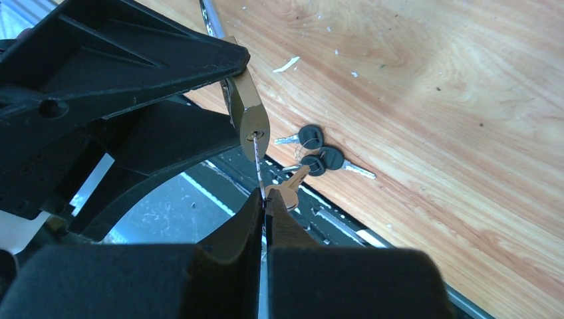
The depth at the point at (x=286, y=41) is 28.3 cm.
The depth of the keyhole seen at (x=255, y=136) is 15.0 cm.
The point at (x=479, y=154) has a depth from the camera of 23.7 cm.
In camera coordinates, the point at (x=479, y=63) has a depth of 21.3 cm.
Of the point at (x=55, y=33) and the point at (x=95, y=251), the camera is farther from the point at (x=55, y=33).
The 3D distance between the keyhole seen at (x=255, y=136) and the point at (x=95, y=251) comes to 11.9 cm.
